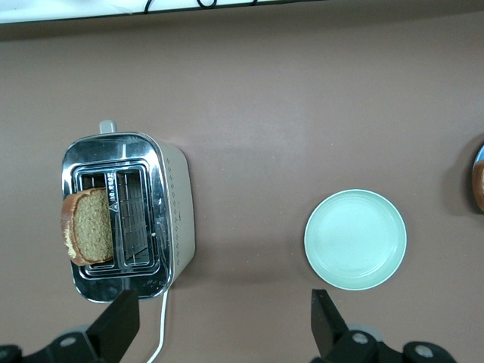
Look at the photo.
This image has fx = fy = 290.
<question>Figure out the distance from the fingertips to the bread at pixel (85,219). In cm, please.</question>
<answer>~31.2 centimeters</answer>
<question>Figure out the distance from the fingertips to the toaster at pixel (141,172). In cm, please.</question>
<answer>~29.9 centimeters</answer>
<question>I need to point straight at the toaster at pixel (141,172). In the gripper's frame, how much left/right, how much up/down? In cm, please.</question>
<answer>left 13.7 centimeters, up 5.8 centimeters</answer>
